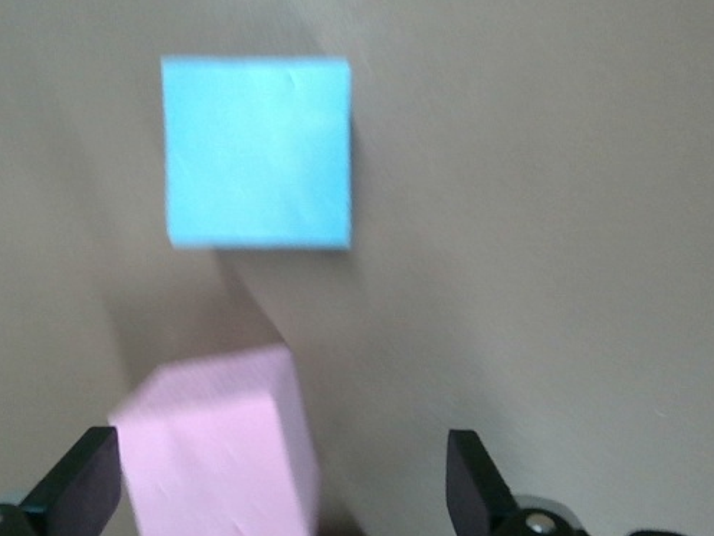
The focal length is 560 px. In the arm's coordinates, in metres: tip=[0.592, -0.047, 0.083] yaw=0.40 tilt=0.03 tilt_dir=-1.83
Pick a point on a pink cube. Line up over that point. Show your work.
Pink cube: pixel (219, 459)
Where the gripper would land: (293, 399)
Offset right in the picture ≈ -0.026 m
Offset up in the picture ≈ -0.014 m
Picture right, in the arm's axes = (cos(yaw), sin(yaw)) = (cos(0.40), sin(0.40)) = (0.921, 0.389)
Picture up, in the arm's axes = (-sin(yaw), cos(yaw)) = (-0.389, 0.921)
Move = offset right * picture right + offset up * picture up = -0.026 * (0.921, 0.389) + (-0.014) * (-0.389, 0.921) = (-0.018, -0.023) m
Target = tip + move = (0.592, -0.047) + (-0.018, -0.023) = (0.574, -0.070) m
Distance to move = sqrt((-0.018)^2 + (-0.023)^2) = 0.029 m
Lined up already (within 0.02 m)? 0.029 >= 0.02, so no
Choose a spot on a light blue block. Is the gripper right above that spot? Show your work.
Light blue block: pixel (257, 125)
Where the gripper would land: (293, 399)
Offset right in the picture ≈ -0.008 m
Offset up in the picture ≈ 0.101 m
Picture right, in the arm's axes = (cos(yaw), sin(yaw)) = (cos(0.40), sin(0.40)) = (0.921, 0.389)
Picture up, in the arm's axes = (-sin(yaw), cos(yaw)) = (-0.389, 0.921)
Move = offset right * picture right + offset up * picture up = -0.008 * (0.921, 0.389) + 0.101 * (-0.389, 0.921) = (-0.047, 0.090) m
Target = tip + move = (0.592, -0.047) + (-0.047, 0.090) = (0.545, 0.043) m
Distance to move = sqrt((-0.047)^2 + 0.090^2) = 0.102 m
Lined up (within 0.02 m)? 0.102 >= 0.02, so no
